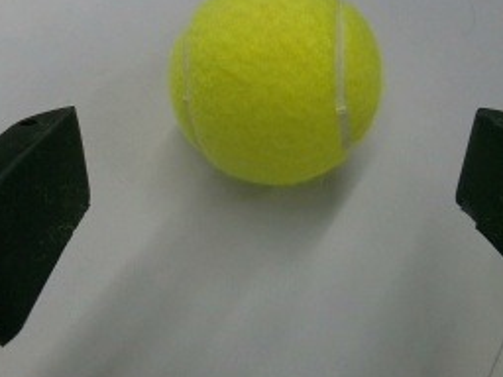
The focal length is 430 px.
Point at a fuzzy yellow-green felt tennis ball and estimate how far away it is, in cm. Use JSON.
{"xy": [276, 77], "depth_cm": 10.7}
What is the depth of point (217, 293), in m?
0.135
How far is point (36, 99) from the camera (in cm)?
16.2
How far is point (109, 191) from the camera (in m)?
0.147
